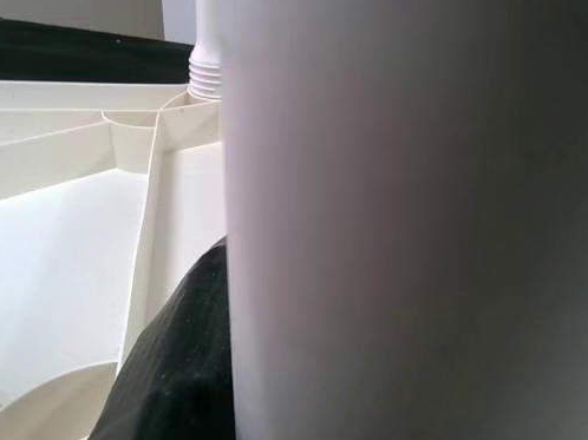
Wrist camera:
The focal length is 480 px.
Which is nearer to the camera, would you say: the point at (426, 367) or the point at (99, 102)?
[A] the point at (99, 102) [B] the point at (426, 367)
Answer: B
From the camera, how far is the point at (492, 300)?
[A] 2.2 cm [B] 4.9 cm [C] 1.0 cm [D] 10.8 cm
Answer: B
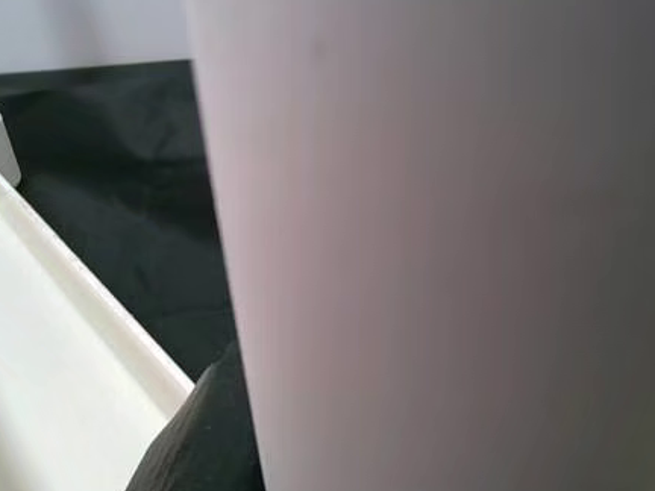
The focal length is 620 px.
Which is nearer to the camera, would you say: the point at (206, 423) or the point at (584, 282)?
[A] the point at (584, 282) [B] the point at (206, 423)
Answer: A
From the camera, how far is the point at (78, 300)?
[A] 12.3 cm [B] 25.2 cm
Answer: B
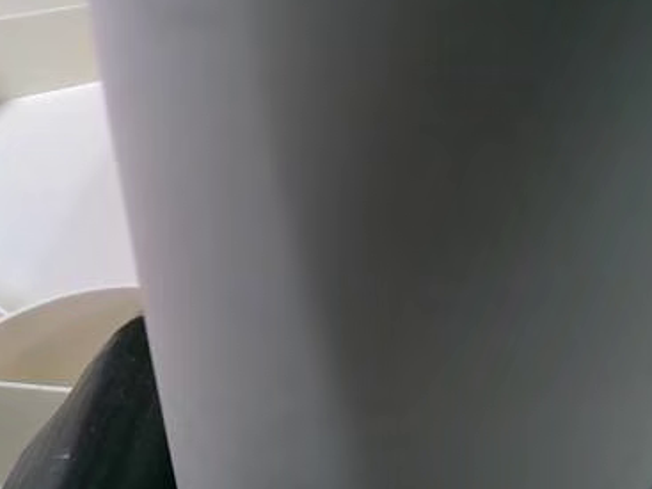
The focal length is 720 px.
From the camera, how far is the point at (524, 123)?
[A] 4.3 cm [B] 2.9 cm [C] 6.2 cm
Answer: A
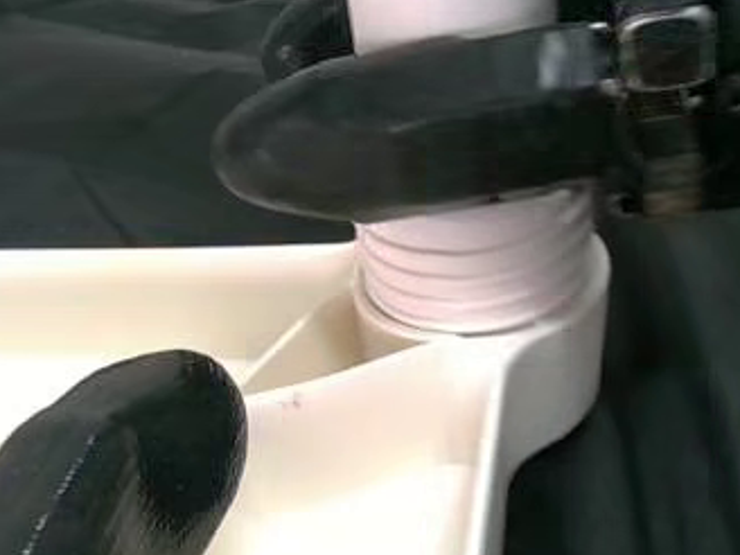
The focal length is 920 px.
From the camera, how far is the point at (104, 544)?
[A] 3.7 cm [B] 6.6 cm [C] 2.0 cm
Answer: B
